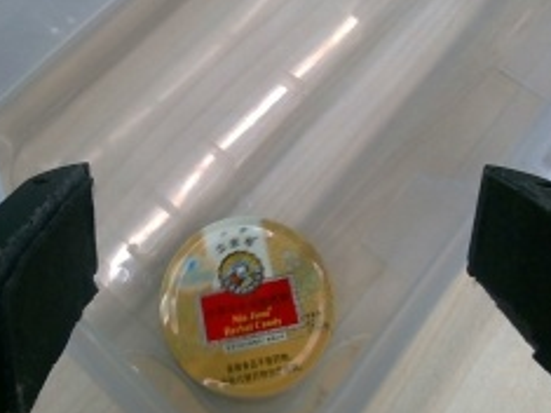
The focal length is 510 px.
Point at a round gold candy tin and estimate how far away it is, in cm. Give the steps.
Pixel: (247, 292)
Edges: (246, 219), (246, 397)
Apparent size = 397 − 219 = 178 px
Real size ≈ 6.8 cm
Distance = focal length × real size / apparent size = 510 × 6.8 / 178 = 19.5 cm
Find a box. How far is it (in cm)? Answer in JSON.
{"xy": [291, 45], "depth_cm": 27.7}
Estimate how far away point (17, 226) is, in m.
0.07
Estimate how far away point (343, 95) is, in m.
0.26
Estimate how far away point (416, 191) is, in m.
0.24
